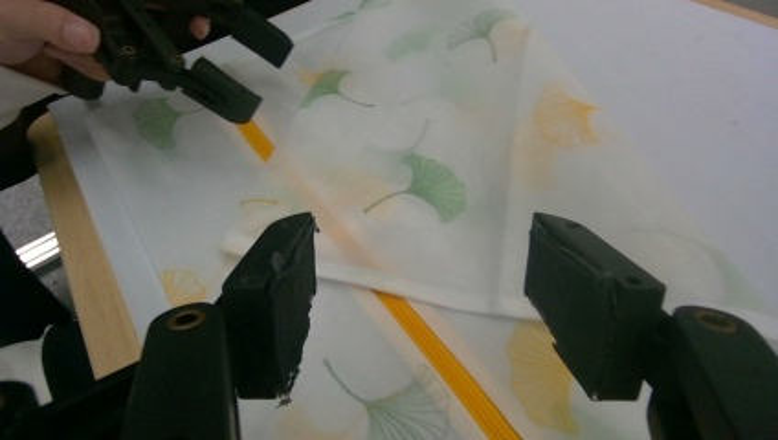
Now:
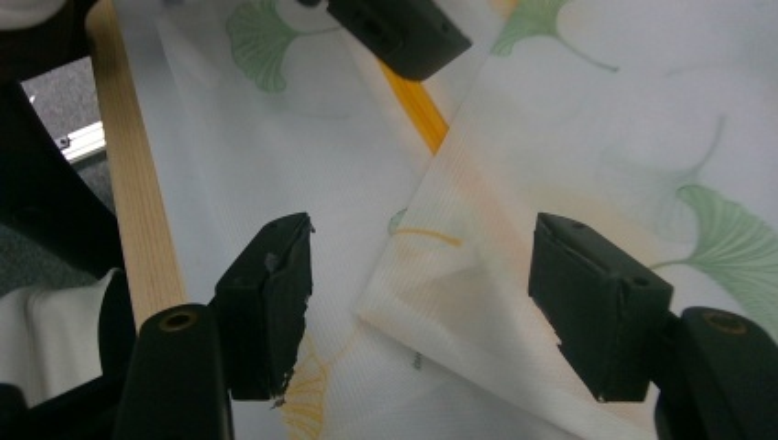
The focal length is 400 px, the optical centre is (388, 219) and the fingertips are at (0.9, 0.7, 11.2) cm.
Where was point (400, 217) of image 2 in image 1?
[245, 198]
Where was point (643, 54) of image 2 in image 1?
[387, 96]
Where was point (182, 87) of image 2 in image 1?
[105, 156]
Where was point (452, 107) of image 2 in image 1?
[277, 137]
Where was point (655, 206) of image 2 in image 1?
[391, 168]
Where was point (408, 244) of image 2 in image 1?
[248, 208]
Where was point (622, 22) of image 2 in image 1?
[377, 82]
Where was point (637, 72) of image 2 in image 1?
[384, 105]
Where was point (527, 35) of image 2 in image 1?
[322, 95]
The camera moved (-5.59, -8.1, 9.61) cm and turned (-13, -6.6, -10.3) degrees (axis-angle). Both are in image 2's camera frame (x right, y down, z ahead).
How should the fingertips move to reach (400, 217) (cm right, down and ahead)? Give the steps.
Match in image 1: (245, 198)
Lens distortion: small
With the camera's turn undone = (245, 198) rotated by (13, 6.6, 10.3) degrees = (304, 85)
Shift in y = 85 - 217 = -132 px
Pixels from centre = 85 - 219 = -134 px
Depth = (focal length * move down - pixels from centre * move ahead) / shift = (400 * (-8.1) - (-134) * 9.61) / (-132) = (-3240 - (-1287.74)) / (-132) = -1952.26 / (-132) = 14.8 cm
Right of the camera = (x - centre x) * depth / focal length = (400 - 388) * 14.8 / 400 = 0.4 cm
Down from the camera = (y - centre y) * depth / focal length = (217 - 219) * 14.8 / 400 = -0.1 cm
From the fingertips = (right, down, depth) - fingertips = (0.4, -0.1, 14.8) - (0.9, 0.7, 11.2) = (-0.5, -0.8, 3.6) cm
Is that point where the fingertips would close? no
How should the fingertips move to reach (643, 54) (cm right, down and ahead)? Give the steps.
Match in image 1: (387, 96)
Lens distortion: small
With the camera's turn undone = (387, 96) rotated by (13, 6.6, 10.3) degrees = (469, -8)
Shift in x = 469 - 643 = -174 px
Pixels from centre = 469 - 388 = 81 px
Depth = (focal length * move right - pixels from centre * move ahead) / shift = (400 * (-5.59) - 81 * 9.61) / (-174) = (-2236 - 778.41) / (-174) = -3014.41 / (-174) = 17.3 cm
Right of the camera ≈ 11.1 cm
Down from the camera ≈ -7.3 cm
From the fingertips = (right, down, depth) - fingertips = (11.1, -7.3, 17.3) - (0.9, 0.7, 11.2) = (10.2, -8.0, 6.1) cm
Is that point where the fingertips would close? no
